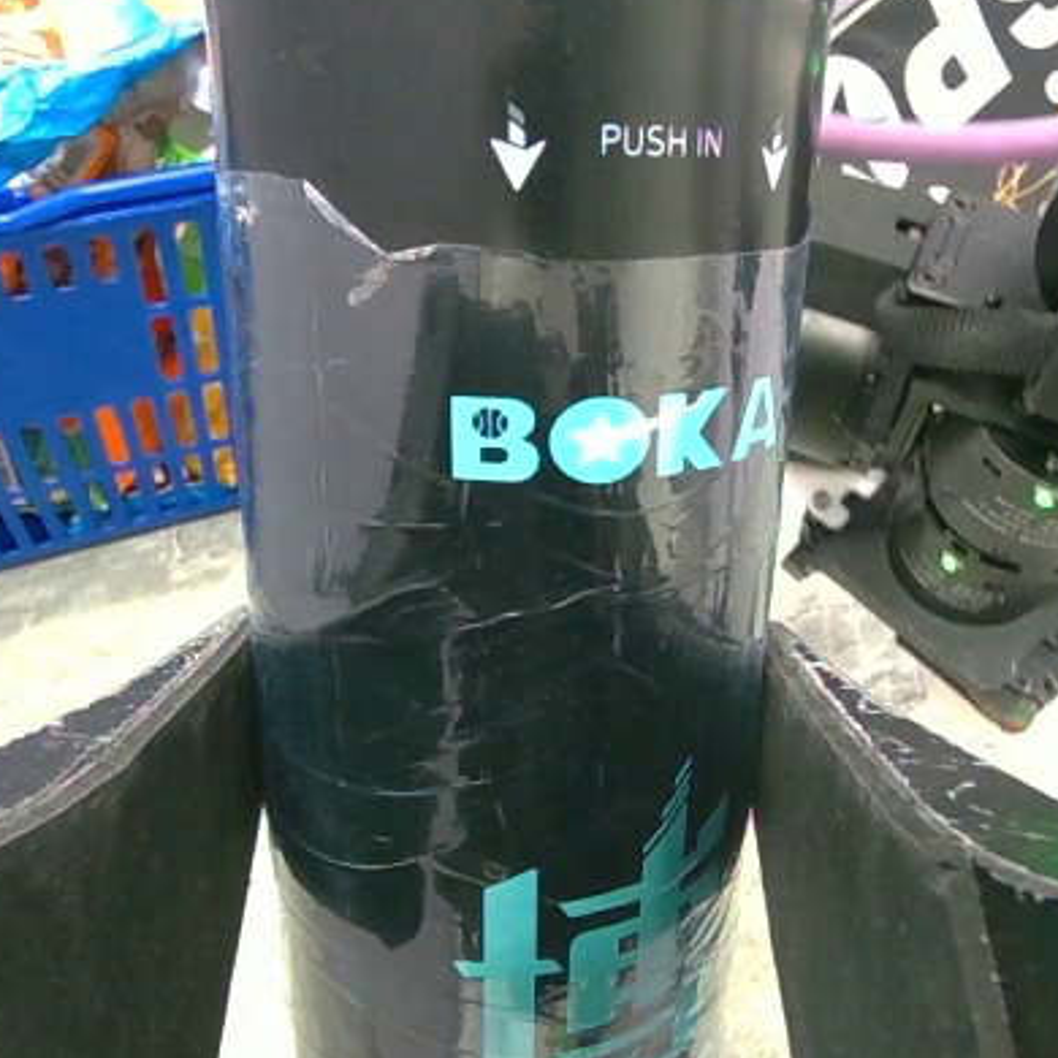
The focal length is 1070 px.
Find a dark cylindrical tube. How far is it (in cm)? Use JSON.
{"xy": [516, 153], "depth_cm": 9.2}
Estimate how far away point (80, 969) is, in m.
0.083
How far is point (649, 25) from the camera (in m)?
0.090
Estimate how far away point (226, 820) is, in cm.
11.8
